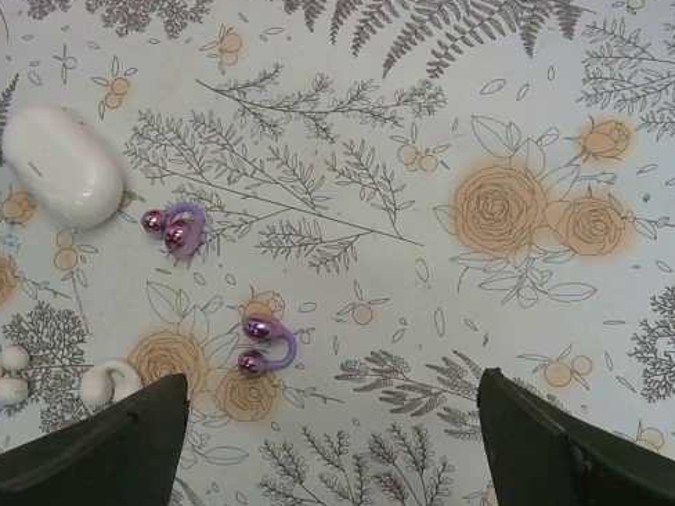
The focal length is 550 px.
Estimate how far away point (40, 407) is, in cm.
26.6
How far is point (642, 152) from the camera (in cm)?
23.8
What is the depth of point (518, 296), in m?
0.24
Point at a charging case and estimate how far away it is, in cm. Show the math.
Position in the image: (58, 158)
Edges: (22, 109), (104, 219)
Size in the image = sqrt((104 - 22)^2 + (219 - 109)^2) = 137 px
True size ≈ 6.5 cm
Depth = focal length * true size / size in the image = 550 * 6.5 / 137 = 26.1 cm
